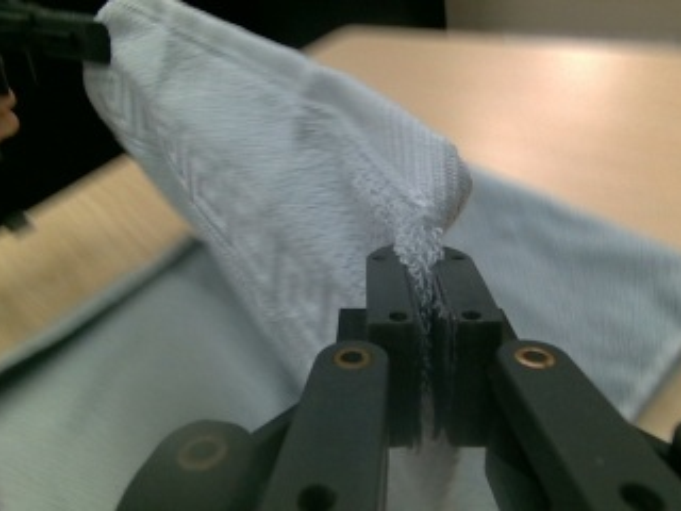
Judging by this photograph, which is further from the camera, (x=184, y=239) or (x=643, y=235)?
(x=184, y=239)

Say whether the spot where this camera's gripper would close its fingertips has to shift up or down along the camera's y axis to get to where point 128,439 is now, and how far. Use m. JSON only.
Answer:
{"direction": "down", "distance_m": 0.098}

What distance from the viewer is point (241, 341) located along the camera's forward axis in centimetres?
29.3

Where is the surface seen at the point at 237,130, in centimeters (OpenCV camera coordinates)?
(-4.6, -5.7, 21.4)

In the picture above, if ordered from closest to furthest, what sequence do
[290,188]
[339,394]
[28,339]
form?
[339,394] < [290,188] < [28,339]

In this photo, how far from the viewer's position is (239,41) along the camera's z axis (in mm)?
236

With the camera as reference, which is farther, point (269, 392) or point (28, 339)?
point (28, 339)

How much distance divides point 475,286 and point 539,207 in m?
0.22

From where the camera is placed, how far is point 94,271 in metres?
0.39

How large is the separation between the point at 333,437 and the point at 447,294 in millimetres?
41

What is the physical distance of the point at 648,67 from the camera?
1.167 ft

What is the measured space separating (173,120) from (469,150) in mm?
217

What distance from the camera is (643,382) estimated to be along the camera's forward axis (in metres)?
0.20

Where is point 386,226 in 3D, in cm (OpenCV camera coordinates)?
(1.6, -1.0, 15.7)

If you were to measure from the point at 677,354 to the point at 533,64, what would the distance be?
30.7cm

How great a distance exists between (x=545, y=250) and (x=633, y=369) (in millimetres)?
84

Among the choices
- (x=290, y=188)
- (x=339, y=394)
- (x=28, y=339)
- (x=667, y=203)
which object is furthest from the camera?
(x=28, y=339)

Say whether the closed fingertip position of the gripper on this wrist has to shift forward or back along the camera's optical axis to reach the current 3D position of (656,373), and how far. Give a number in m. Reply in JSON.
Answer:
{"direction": "forward", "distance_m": 0.086}

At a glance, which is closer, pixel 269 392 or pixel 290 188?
pixel 290 188

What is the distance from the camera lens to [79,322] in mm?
351

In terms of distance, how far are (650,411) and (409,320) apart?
0.17m

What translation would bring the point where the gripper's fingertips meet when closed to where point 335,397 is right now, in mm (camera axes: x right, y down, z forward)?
(-18, 13, -48)

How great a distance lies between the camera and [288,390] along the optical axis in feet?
0.85

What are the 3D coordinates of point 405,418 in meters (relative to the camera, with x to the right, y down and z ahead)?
(0.012, 0.030, 0.084)

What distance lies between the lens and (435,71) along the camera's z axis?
45.8 cm

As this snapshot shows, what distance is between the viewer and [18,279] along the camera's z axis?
0.42m

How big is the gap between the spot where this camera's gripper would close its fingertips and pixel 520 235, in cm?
19.2
